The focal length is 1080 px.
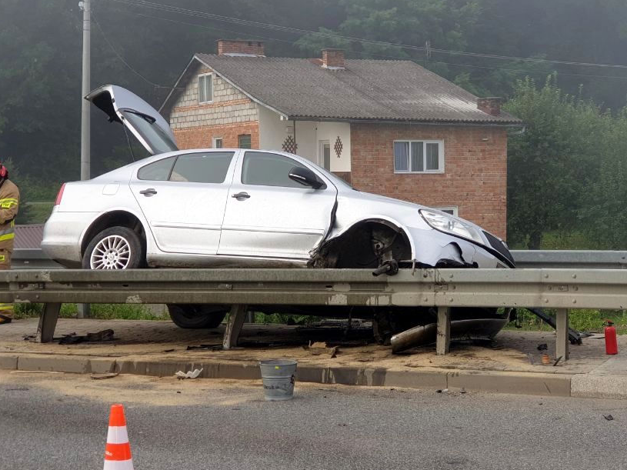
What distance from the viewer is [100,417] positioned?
742cm

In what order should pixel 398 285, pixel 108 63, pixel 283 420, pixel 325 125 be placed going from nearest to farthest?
pixel 283 420
pixel 398 285
pixel 325 125
pixel 108 63

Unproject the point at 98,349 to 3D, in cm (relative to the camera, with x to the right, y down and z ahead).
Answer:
(-200, 106, 1014)

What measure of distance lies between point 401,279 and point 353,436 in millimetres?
2353

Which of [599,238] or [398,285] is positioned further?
[599,238]

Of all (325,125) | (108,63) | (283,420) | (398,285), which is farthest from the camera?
(108,63)

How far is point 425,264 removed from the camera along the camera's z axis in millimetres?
8956

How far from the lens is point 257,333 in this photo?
36.6 feet

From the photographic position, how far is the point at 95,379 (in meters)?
9.01

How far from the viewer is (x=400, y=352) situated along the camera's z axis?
9.23 metres

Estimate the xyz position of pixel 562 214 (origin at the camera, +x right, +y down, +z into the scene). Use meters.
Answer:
(11.94, -0.99, 51.42)

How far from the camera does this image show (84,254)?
33.5 ft

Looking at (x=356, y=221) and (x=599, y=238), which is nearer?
(x=356, y=221)

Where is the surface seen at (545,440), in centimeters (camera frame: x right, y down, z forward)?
(139, 123, 645)

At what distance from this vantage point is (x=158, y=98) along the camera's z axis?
64935mm

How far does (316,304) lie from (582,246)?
145 ft

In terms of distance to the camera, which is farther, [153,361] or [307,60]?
[307,60]

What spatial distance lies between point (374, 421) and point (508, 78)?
6654 cm

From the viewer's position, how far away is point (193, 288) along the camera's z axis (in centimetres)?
946

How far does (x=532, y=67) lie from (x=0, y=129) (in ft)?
117

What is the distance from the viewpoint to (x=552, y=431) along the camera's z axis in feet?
22.0

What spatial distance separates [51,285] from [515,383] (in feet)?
14.5

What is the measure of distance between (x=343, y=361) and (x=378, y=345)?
898 mm
